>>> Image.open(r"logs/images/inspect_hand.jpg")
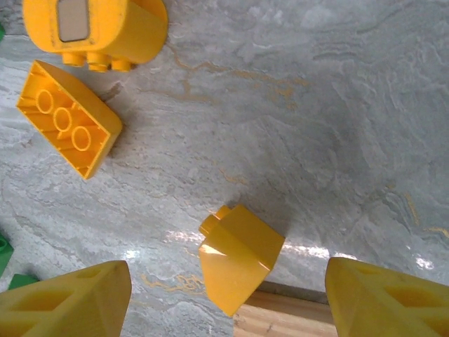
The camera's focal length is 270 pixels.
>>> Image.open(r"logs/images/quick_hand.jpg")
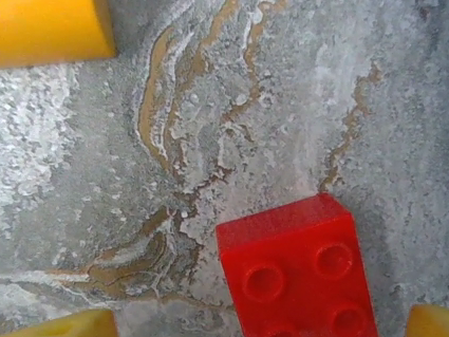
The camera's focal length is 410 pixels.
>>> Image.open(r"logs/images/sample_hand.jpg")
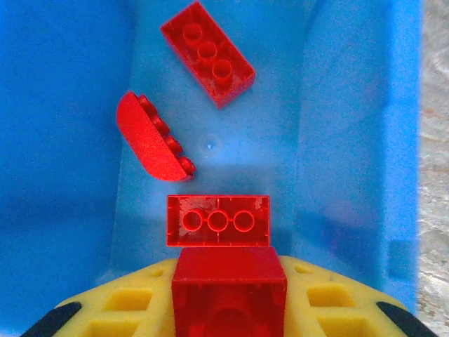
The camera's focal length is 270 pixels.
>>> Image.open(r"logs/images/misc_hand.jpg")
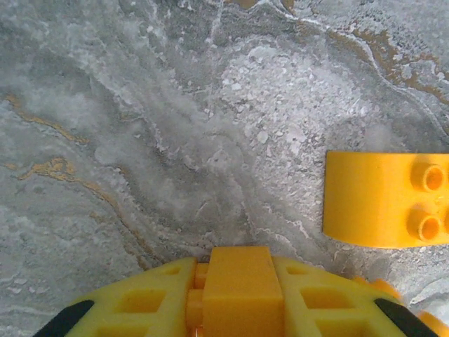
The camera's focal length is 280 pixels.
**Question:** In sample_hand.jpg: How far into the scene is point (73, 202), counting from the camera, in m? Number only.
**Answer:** 0.144

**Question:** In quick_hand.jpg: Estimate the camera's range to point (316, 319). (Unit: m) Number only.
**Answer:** 0.095

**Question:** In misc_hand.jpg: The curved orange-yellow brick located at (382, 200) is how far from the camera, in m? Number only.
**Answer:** 0.090

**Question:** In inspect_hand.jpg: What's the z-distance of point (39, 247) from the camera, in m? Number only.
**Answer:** 0.203

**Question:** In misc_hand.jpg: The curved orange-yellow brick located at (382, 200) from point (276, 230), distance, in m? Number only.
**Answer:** 0.037

